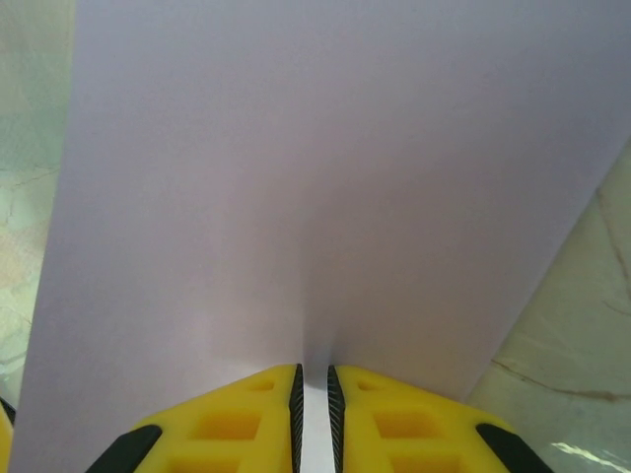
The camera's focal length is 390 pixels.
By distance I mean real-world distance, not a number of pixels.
How distant is pixel (166, 299) from pixel (379, 126)? No need to be exact. Answer: Roughly 9cm
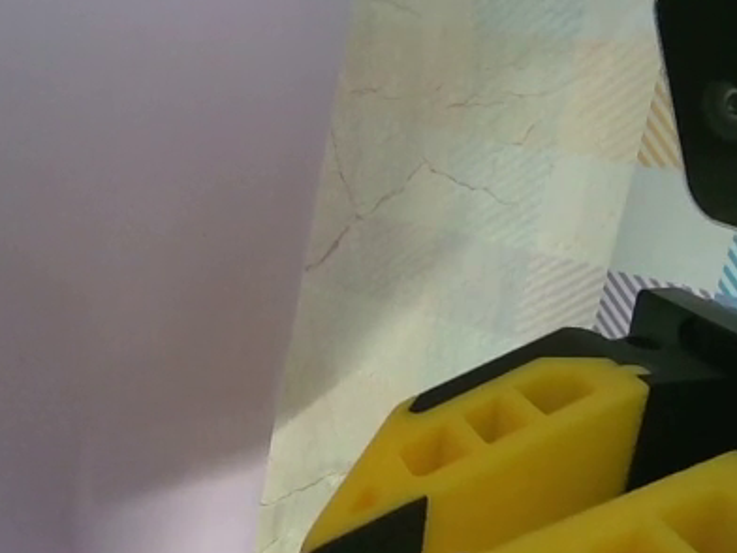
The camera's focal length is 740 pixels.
How distant is pixel (205, 354) from pixel (412, 155)? No need to be exact. Answer: Roughly 8cm
